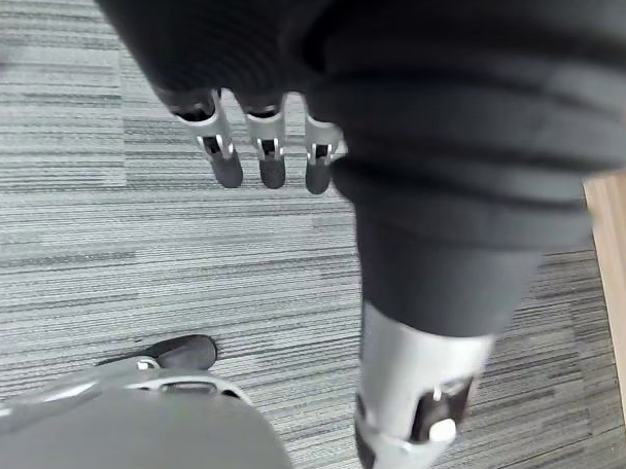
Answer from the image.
<question>is the spot at pixel (x=372, y=312) more distant from the lens than the spot at pixel (x=60, y=226)
Return a boolean.</question>
<answer>False</answer>
<question>Estimate the distance that separates the spot at pixel (x=372, y=312) and the spot at pixel (x=298, y=200). (in cm)</question>
<answer>57.0 cm</answer>
<question>The spot at pixel (x=345, y=465) is it farther from camera than the spot at pixel (x=234, y=448)? Return a boolean.</question>
<answer>True</answer>
<question>distance from camera to the spot at pixel (x=272, y=224), in cm?</question>
<answer>60.6 cm</answer>
<question>Range to the spot at pixel (x=281, y=219), in cm?</question>
<answer>61.2 cm</answer>
